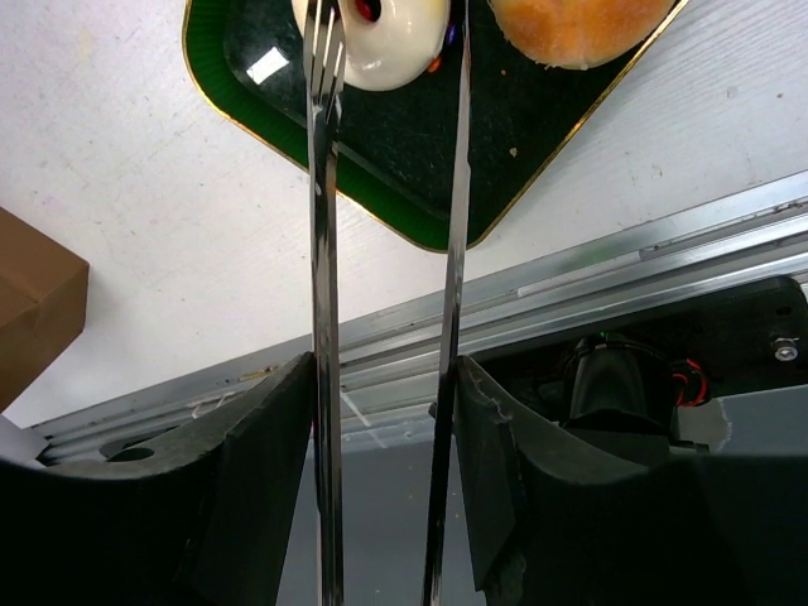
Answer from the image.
range to the donut at (379, 38) from gripper tips: 5.5 inches
the dark green tray at (505, 139) lateral displacement: 2.2 inches to the right
the golden bun at (575, 25) sideways distance from gripper: 2.6 inches to the right
